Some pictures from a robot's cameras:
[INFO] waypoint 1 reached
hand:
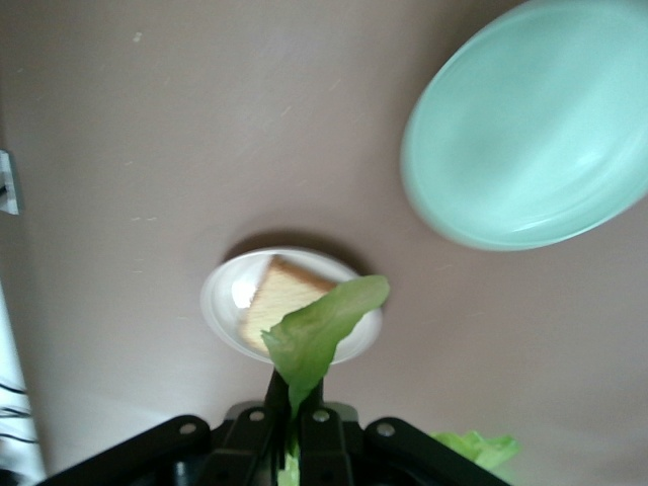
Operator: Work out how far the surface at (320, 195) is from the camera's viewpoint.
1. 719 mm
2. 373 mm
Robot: 2. 373 mm
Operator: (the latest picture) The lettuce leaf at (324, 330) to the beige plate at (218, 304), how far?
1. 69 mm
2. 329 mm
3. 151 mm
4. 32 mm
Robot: 2. 329 mm
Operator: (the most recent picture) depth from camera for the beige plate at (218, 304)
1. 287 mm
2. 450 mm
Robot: 2. 450 mm
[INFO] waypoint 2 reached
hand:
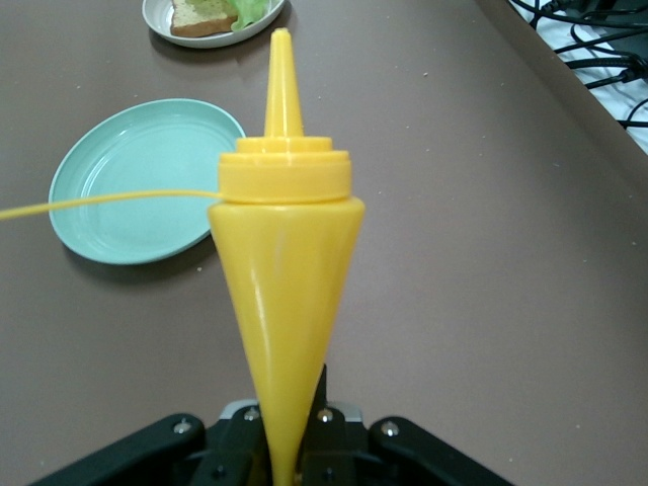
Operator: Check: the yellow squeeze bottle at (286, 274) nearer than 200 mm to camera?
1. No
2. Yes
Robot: 2. Yes
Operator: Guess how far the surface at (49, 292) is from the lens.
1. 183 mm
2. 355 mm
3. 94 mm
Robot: 2. 355 mm
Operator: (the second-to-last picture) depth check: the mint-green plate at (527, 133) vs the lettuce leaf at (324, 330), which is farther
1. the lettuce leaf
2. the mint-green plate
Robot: 2. the mint-green plate
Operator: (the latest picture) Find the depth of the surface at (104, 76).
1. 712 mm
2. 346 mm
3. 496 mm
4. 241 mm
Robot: 3. 496 mm
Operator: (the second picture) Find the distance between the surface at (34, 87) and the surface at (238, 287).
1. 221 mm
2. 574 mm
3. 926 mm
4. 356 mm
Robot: 2. 574 mm
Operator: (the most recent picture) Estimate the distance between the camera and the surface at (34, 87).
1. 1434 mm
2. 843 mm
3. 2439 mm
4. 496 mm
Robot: 4. 496 mm
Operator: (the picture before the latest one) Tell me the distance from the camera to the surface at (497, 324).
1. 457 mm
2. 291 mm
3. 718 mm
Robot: 1. 457 mm
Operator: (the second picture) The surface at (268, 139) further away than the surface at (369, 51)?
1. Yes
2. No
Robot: 2. No
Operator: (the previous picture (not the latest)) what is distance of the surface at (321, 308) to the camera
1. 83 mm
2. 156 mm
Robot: 2. 156 mm
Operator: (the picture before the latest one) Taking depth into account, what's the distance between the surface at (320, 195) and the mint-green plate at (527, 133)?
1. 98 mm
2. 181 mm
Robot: 2. 181 mm
